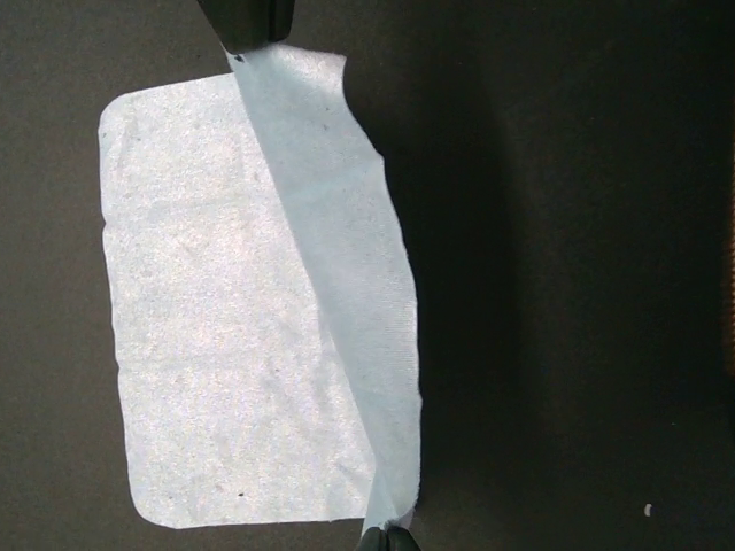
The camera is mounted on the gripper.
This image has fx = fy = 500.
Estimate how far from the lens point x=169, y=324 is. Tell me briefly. I'd estimate 0.16 m.
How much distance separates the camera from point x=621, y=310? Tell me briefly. The depth is 0.14 m.
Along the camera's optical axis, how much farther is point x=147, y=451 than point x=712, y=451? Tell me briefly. About 0.03 m.
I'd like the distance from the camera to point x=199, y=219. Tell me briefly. Around 0.16 m.
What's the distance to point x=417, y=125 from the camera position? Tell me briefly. The depth is 0.15 m.
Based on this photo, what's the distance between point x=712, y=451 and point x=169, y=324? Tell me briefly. Looks like 0.16 m.
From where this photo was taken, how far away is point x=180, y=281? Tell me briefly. Close to 0.16 m.
